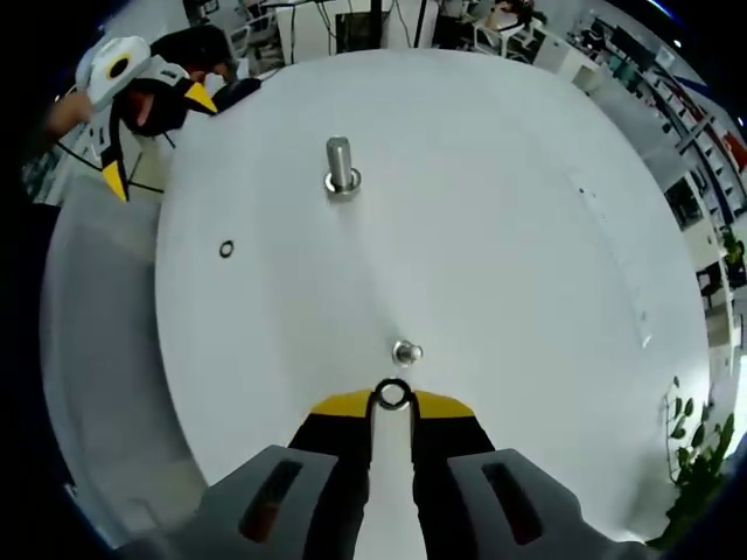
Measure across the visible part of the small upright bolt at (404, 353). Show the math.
Actual size ≈ 2.4 cm
Edges: (392, 353), (423, 353)
Size in pixels = 423 - 392 = 31 px
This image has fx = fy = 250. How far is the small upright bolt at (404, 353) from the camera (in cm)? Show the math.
Depth = focal length · actual size / size in pixels = 250 · 2.4 / 31 = 19.4 cm
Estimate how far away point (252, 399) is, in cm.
17.5
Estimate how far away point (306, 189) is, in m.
0.234
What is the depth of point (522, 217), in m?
0.237
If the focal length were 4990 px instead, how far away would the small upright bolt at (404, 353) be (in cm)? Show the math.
Depth = focal length · actual size / size in pixels = 4990 · 2.4 / 31 = 386.3 cm
